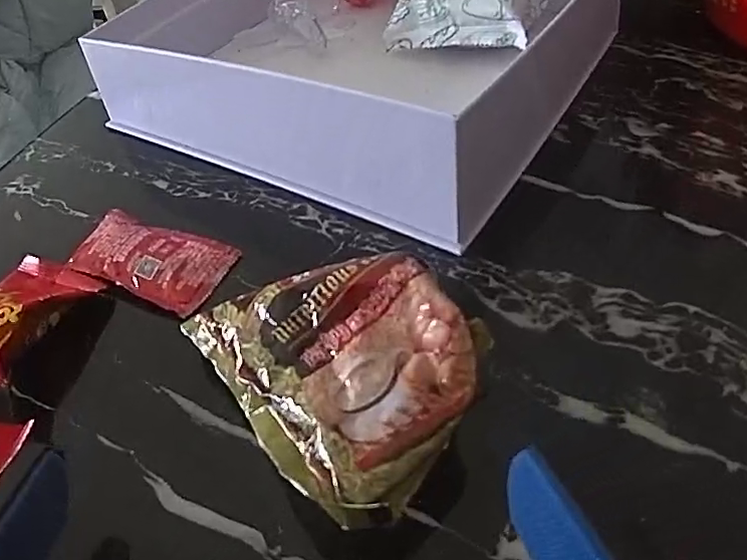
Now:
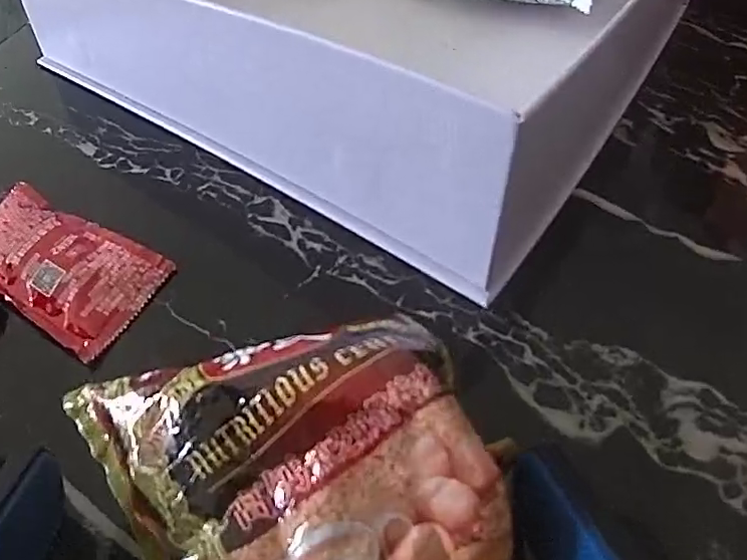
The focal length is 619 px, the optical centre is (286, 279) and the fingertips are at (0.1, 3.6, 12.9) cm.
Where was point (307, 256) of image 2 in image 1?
[334, 237]
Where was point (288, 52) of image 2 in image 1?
[310, 97]
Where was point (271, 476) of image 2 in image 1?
[325, 336]
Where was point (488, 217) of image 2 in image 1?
[449, 191]
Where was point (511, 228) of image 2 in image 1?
[470, 200]
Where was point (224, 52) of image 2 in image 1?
[261, 101]
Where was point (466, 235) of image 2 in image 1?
[440, 208]
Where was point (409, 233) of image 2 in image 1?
[403, 214]
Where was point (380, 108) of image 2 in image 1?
[372, 127]
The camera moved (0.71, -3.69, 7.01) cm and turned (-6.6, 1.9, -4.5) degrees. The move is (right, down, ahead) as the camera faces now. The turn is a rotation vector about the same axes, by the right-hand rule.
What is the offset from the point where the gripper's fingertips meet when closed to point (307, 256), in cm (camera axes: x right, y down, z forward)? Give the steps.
Match in image 1: (334, 237)
Lens distortion: small
Without the rotation = (334, 237) rotated by (6.6, -1.9, 4.5) degrees = (320, 168)
Disparity in y = 168 - 256 = -88 px
Pixels from centre = 168 - 279 = -111 px
Depth = (focal length * move down - pixels from centre * move ahead) / disparity = (619 * (-3.69) - (-111) * 7.01) / (-88) = (-2284.11 - (-778.11)) / (-88) = -1506 / (-88) = 17.1 cm
Right of the camera = (x - centre x) * depth / focal length = (307 - 286) * 17.1 / 619 = 0.6 cm
Down from the camera = (y - centre y) * depth / focal length = (256 - 279) * 17.1 / 619 = -0.6 cm
Offset = (right, down, depth) - fingertips = (0.6, -0.6, 17.1) - (0.1, 3.6, 12.9) = (0.5, -4.2, 4.2) cm
Would closing now pinch that exact spot? no
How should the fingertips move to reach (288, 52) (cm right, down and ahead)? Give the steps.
Match in image 1: (310, 97)
Lens distortion: small
Without the rotation = (310, 97) rotated by (6.6, -1.9, 4.5) degrees = (308, 19)
Disparity in y = 19 - 52 = -33 px
Pixels from centre = 19 - 279 = -260 px
Depth = (focal length * move down - pixels from centre * move ahead) / disparity = (619 * (-3.69) - (-260) * 7.01) / (-33) = (-2284.11 - (-1822.6)) / (-33) = -461.51 / (-33) = 14.0 cm
Right of the camera ≈ 0.0 cm
Down from the camera ≈ -5.3 cm
Offset = (right, down, depth) - fingertips = (0.0, -5.3, 14.0) - (0.1, 3.6, 12.9) = (-0.1, -8.9, 1.1) cm
Would closing now pinch that exact spot? no
